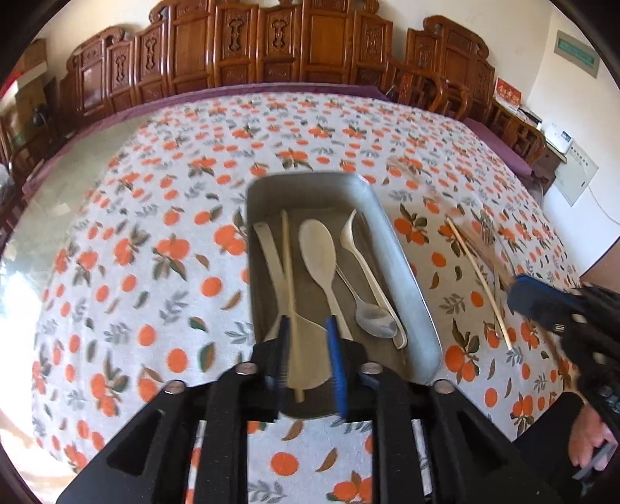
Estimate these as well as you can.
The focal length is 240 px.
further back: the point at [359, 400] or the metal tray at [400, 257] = the metal tray at [400, 257]
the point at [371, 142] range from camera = 389 millimetres
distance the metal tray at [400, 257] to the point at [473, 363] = 140 millimetres
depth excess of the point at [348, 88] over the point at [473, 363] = 752 millimetres
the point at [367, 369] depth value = 78 millimetres
